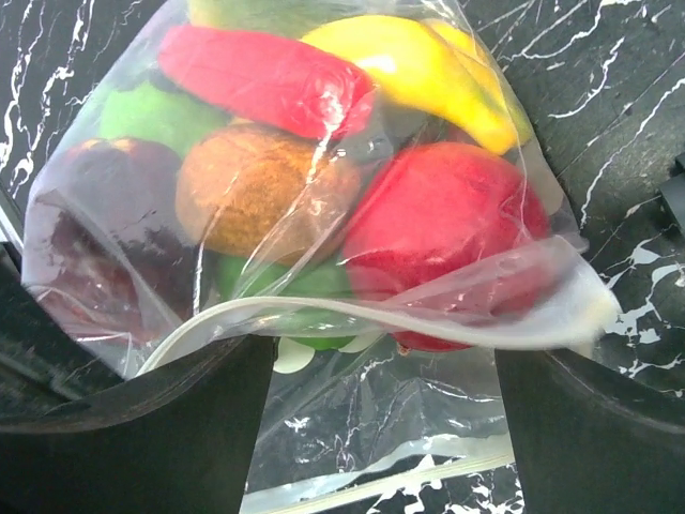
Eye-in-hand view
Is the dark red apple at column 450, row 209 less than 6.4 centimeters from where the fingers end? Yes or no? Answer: yes
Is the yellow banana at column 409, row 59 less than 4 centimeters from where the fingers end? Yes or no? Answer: no
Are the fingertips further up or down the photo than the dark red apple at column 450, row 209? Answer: down
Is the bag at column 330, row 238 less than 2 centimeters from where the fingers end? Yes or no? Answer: no
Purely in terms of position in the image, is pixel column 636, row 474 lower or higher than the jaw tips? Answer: lower
